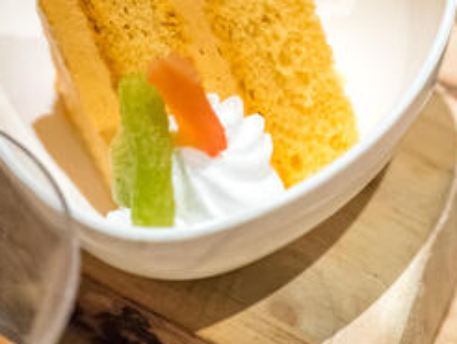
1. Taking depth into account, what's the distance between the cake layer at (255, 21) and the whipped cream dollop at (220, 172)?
3.7cm
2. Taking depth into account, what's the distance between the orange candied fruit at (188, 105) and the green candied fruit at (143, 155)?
1.2cm
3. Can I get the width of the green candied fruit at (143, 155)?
1.0cm
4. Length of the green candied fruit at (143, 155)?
2.7cm
